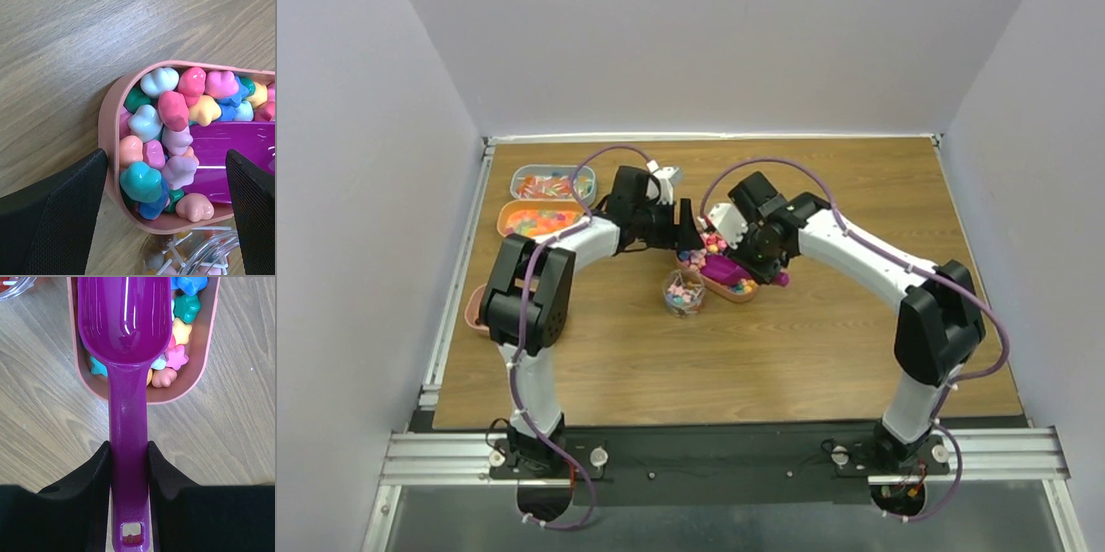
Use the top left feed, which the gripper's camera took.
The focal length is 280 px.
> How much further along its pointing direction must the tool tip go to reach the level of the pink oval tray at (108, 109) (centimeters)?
2.4
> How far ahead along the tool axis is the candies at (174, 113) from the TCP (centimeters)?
1.8
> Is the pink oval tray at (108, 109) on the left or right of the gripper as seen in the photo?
left
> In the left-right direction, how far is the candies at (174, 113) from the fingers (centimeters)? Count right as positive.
+0.6
